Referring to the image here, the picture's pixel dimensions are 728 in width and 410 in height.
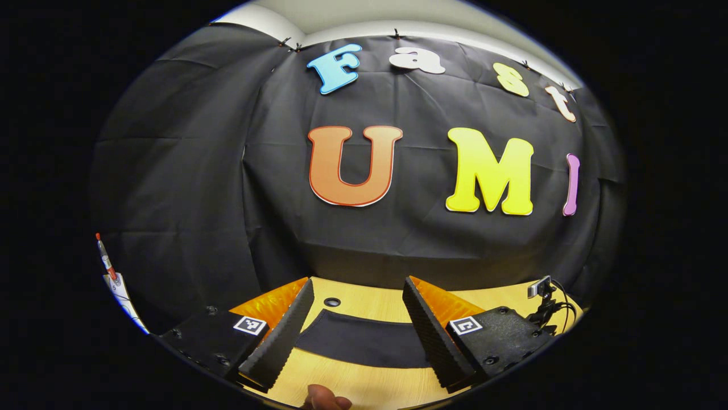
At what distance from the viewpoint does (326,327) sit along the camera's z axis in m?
0.40

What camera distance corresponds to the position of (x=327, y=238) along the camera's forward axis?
0.59 metres

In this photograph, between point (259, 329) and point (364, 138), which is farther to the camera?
point (364, 138)

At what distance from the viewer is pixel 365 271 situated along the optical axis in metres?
0.60

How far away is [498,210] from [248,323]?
2.127ft

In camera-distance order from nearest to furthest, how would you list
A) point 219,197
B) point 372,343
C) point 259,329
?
point 259,329, point 372,343, point 219,197

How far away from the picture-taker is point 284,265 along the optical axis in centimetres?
62.5

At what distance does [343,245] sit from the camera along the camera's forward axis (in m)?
0.58

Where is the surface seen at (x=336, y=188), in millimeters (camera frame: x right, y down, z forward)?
(-83, -74, 562)

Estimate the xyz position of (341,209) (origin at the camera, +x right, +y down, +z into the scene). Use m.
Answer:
(-0.067, 0.003, 0.567)

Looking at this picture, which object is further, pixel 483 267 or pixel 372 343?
pixel 483 267

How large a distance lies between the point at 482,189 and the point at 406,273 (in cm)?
39.2

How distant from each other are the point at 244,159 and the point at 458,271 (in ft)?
2.87

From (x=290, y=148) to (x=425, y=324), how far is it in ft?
2.10

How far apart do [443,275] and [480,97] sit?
0.73 m

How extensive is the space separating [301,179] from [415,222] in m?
0.40

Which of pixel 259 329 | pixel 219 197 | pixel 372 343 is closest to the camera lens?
pixel 259 329

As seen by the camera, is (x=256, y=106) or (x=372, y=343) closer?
(x=372, y=343)

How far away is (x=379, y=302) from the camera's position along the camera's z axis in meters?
0.54

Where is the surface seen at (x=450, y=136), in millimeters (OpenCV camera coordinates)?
(267, -252, 471)

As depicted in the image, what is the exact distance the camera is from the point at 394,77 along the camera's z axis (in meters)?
0.48

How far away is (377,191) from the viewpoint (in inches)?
21.33

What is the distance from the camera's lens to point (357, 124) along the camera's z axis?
531 millimetres
